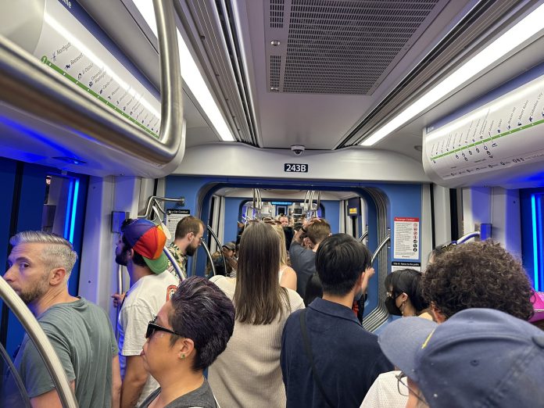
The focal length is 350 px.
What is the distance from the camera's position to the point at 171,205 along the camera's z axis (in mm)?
4375

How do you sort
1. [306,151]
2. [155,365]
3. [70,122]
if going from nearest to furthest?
1. [70,122]
2. [155,365]
3. [306,151]

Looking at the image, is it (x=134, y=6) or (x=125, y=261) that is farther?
(x=125, y=261)

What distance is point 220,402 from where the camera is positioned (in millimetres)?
1704

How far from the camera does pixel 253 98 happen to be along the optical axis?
2572 millimetres

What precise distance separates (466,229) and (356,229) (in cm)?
510

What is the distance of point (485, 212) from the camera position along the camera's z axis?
9.68 feet

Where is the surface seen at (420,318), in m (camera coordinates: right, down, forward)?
(0.34, 0.26, 0.80)

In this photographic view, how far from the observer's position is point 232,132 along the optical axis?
12.1 feet

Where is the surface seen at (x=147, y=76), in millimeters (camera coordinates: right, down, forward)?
(-807, -827, 2246)

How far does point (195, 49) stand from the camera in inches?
71.1

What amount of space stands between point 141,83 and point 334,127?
1.78m

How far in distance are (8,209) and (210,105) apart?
5.05 ft

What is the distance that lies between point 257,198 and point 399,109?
508 centimetres

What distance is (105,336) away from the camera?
1.61m

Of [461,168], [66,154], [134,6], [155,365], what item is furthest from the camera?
[461,168]

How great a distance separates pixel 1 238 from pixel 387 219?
406cm

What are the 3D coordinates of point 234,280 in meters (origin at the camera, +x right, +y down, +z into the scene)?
(-0.21, 0.43, 1.93)

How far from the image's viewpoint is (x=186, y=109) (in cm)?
286

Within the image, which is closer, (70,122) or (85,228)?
(70,122)

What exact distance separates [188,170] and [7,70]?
3927mm

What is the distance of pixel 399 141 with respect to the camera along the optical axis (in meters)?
3.69

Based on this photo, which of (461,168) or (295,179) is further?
(295,179)
